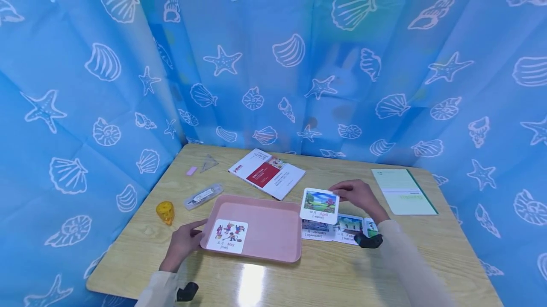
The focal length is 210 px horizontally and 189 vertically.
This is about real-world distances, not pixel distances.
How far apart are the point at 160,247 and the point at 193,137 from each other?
47.4 centimetres

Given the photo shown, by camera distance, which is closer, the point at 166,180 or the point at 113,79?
the point at 113,79

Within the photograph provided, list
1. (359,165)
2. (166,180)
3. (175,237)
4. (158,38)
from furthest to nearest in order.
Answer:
(359,165) > (166,180) > (158,38) > (175,237)

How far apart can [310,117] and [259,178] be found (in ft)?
0.99

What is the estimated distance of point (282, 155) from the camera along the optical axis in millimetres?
853

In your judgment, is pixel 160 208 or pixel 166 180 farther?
pixel 166 180

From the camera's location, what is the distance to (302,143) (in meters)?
0.84

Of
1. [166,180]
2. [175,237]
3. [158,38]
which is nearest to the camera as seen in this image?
[175,237]

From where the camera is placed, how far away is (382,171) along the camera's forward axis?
0.81m

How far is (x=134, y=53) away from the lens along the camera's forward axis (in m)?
0.60

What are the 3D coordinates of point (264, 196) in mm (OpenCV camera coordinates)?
(-13, 157, 710)

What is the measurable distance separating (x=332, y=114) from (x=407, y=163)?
1.329 ft

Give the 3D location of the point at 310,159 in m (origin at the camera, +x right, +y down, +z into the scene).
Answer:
(0.169, 0.022, 0.854)

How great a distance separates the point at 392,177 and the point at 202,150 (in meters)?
0.76

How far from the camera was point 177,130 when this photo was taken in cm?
87.3

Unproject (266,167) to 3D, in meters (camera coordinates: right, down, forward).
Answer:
(-0.009, 0.056, 0.798)

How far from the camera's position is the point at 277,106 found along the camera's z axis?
0.71 meters

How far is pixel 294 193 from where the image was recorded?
723 mm

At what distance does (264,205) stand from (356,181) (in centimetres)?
29.6

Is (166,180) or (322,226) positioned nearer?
(322,226)

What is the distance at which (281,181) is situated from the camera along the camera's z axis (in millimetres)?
748

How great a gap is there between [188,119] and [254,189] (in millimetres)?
388

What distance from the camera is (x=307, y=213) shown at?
0.60 m
